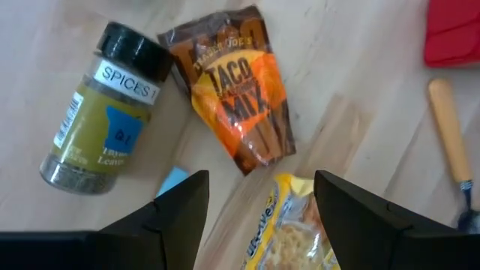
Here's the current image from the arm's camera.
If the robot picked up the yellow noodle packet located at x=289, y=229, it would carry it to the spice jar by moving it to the left in the frame.
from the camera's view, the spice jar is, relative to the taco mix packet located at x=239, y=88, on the left.
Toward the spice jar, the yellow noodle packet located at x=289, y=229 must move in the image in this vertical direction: up.
